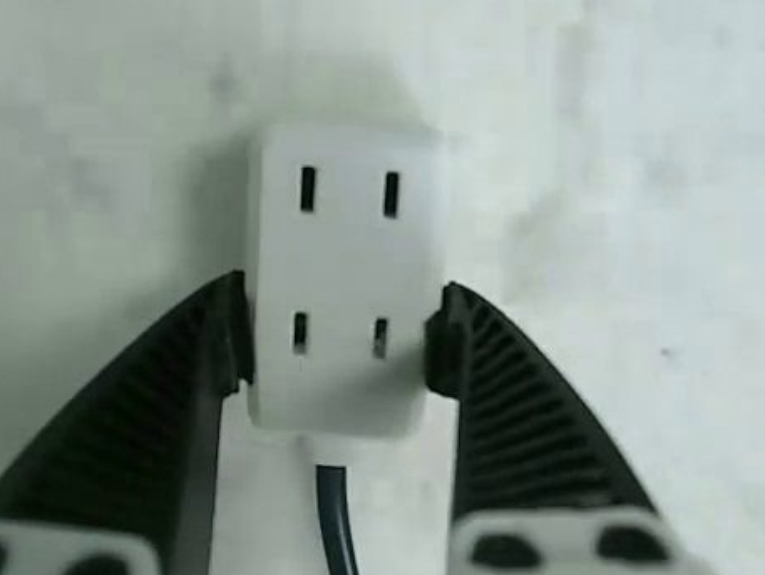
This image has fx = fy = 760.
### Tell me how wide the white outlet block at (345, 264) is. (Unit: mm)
Best guess: 32 mm.

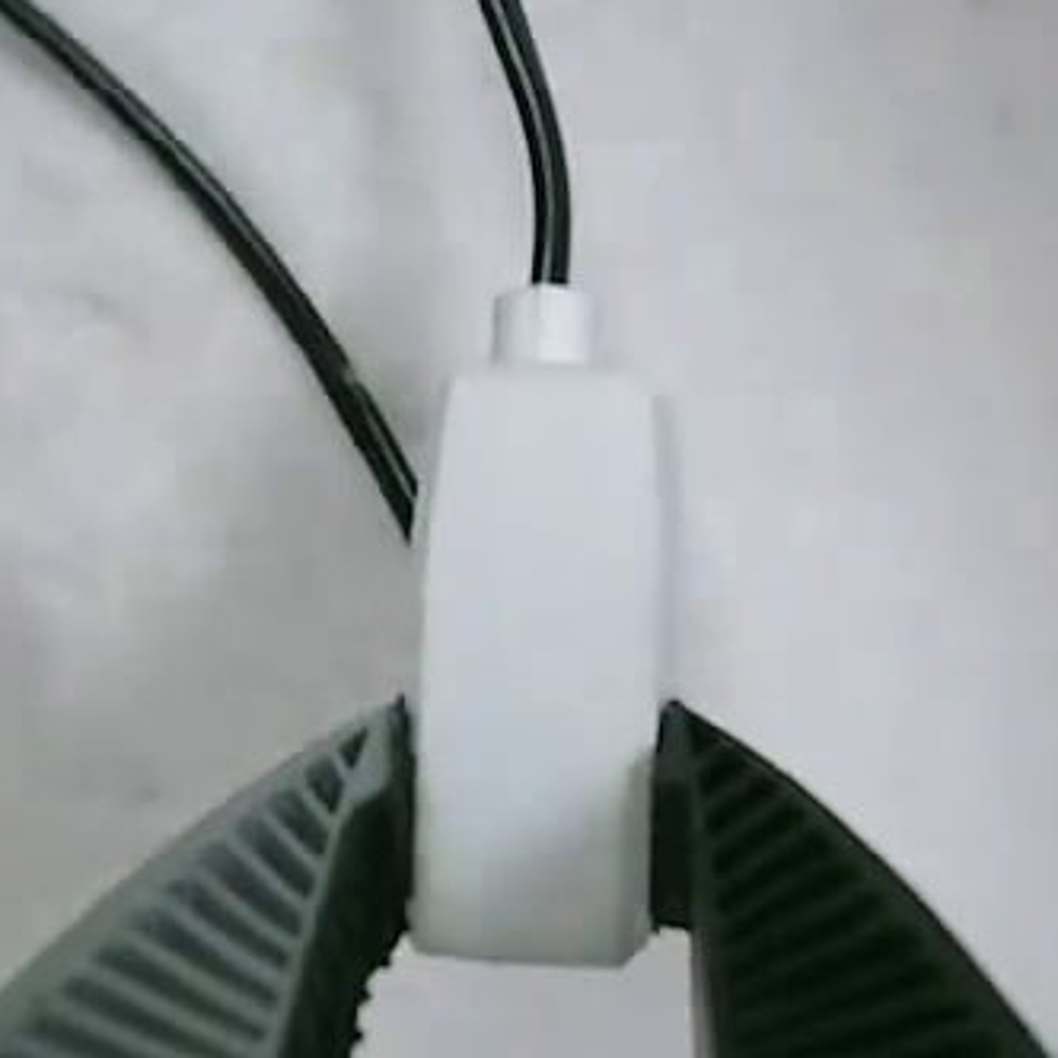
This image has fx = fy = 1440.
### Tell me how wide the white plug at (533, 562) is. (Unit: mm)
Best guess: 21 mm.

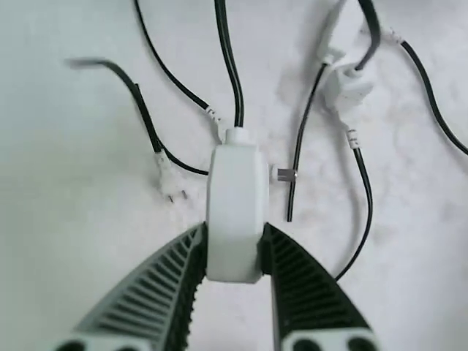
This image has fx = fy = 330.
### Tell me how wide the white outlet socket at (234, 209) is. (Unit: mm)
Best guess: 22 mm.

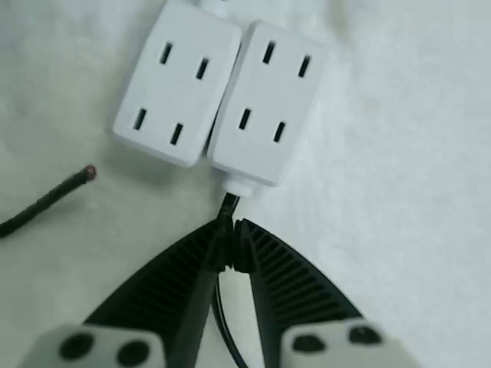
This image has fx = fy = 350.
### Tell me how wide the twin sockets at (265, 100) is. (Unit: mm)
Best guess: 27 mm.

